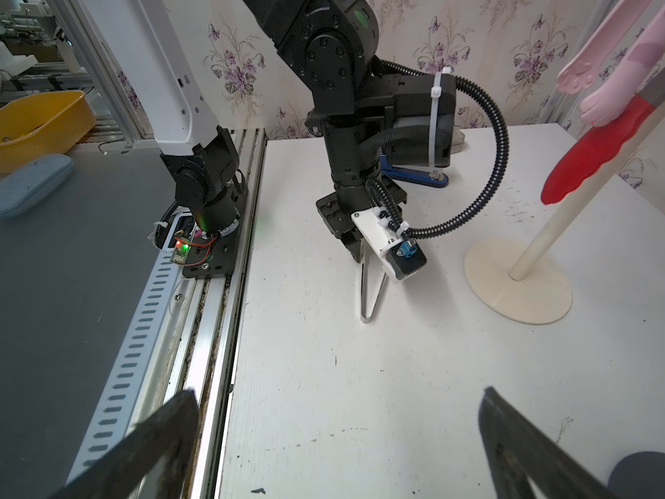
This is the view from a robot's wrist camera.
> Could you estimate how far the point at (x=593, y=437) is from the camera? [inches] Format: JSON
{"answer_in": 11.1}
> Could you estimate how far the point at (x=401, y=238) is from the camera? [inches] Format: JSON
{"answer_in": 11.8}
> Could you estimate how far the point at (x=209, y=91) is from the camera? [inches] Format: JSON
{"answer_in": 24.3}
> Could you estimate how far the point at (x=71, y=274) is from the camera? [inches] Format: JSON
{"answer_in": 16.2}
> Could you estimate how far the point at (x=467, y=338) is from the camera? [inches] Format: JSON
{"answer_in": 13.7}
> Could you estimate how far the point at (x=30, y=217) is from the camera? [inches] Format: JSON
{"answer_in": 19.2}
